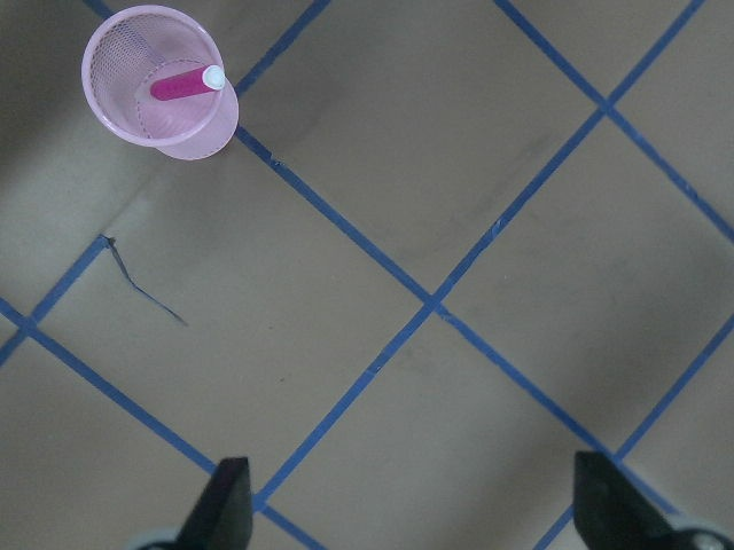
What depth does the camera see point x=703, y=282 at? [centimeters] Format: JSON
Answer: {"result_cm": 50.8}
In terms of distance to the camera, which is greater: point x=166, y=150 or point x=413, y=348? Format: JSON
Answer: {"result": "point x=413, y=348"}
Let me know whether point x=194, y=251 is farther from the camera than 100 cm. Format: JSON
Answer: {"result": false}
